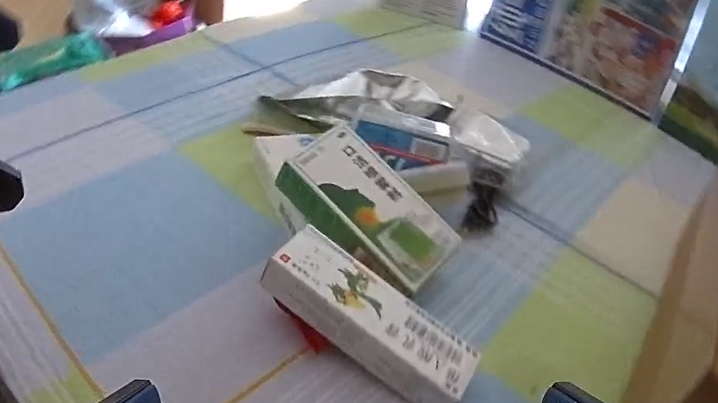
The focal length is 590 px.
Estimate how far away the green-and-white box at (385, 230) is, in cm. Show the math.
Physical span ≈ 10.9 cm
Edges: (302, 151), (431, 274)
Span in the image = sqrt((431 - 302)^2 + (274 - 151)^2) = 178 px
Distance from the camera = focal length * physical span / span in the image = 590 * 10.9 / 178 = 36.1 cm
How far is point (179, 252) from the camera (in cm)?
36.6
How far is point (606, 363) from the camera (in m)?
0.357
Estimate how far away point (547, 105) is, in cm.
63.8
